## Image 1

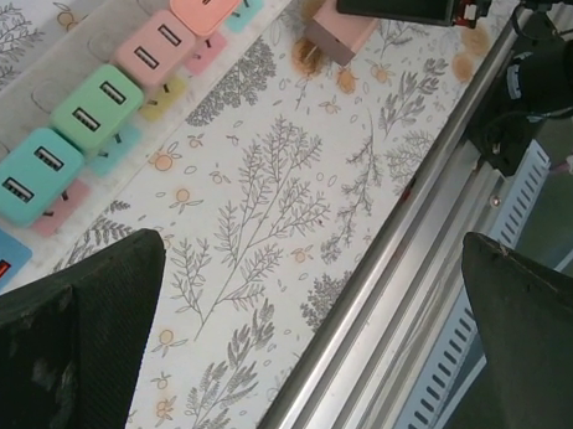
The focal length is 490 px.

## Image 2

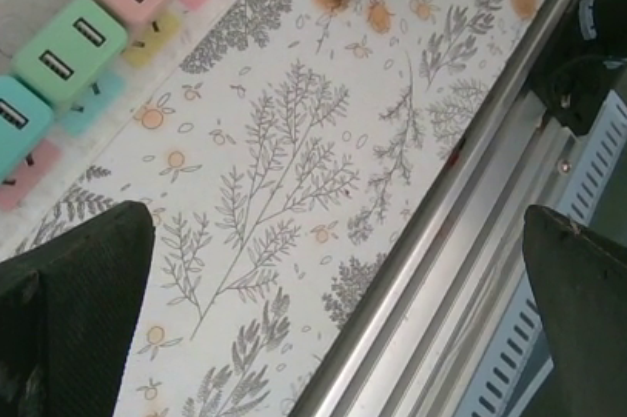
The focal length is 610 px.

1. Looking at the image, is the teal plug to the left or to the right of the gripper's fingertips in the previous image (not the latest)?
left
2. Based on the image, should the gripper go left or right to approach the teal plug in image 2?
left
